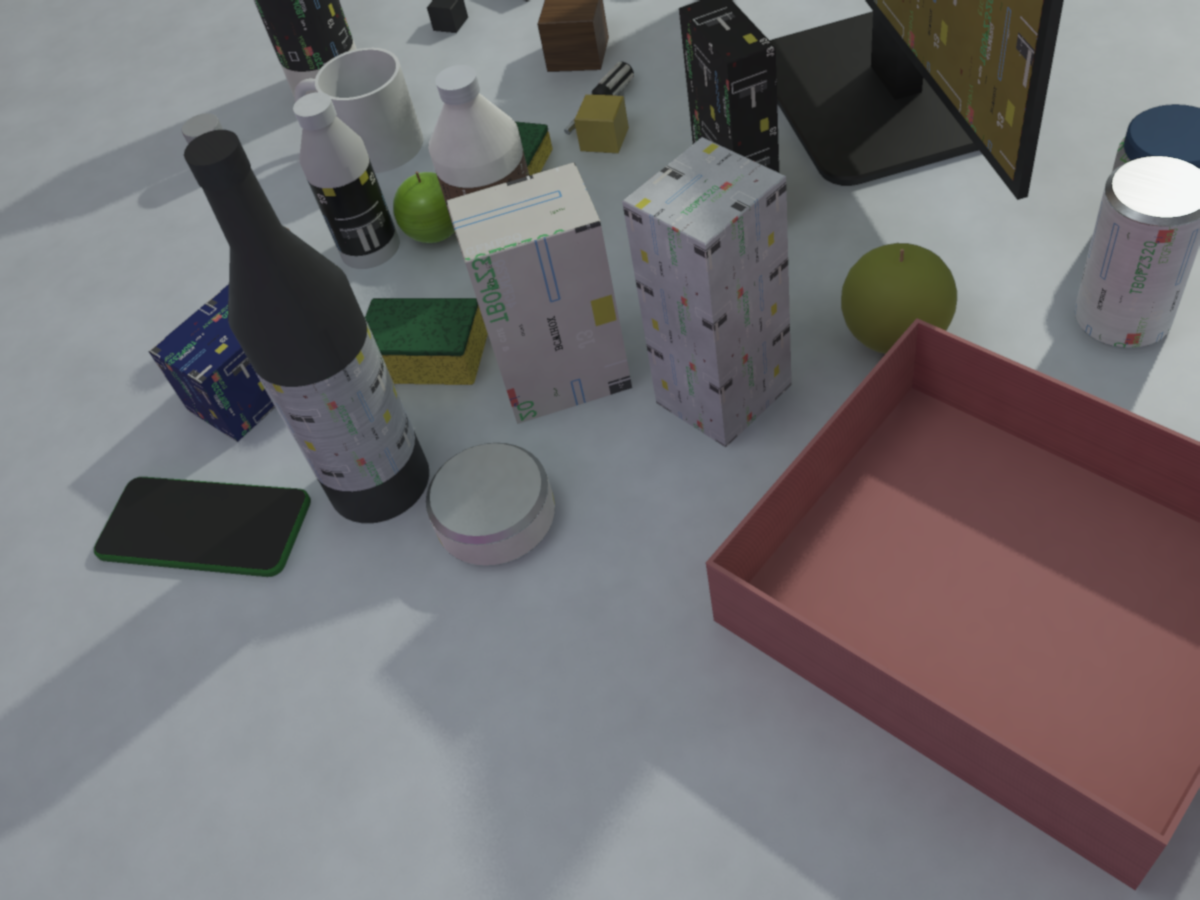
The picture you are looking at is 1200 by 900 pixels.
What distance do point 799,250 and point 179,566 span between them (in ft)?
1.740

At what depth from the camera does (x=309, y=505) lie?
841mm

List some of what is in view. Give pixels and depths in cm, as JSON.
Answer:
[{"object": "box", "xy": [730, 80], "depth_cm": 81.7}, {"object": "block", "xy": [447, 15], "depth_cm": 118.4}]

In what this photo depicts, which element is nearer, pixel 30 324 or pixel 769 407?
pixel 769 407

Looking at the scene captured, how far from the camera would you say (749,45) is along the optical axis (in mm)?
815

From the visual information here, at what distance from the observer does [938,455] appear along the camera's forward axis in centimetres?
78.6

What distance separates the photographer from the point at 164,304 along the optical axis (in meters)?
1.005

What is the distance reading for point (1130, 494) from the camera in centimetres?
74.5

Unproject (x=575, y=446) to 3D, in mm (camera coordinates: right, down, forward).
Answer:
(-18, -3, 841)

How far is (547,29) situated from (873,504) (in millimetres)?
589

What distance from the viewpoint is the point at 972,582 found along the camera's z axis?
72.3 centimetres

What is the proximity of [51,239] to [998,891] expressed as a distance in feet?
3.174

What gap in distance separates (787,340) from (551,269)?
17.4 centimetres

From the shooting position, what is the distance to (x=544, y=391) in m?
0.842

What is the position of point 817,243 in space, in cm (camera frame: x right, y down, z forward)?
(17.5, -16.6, 93.2)

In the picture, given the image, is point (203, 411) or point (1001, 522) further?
point (203, 411)

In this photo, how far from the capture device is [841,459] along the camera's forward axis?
0.777 m

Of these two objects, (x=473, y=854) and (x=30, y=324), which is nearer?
(x=473, y=854)
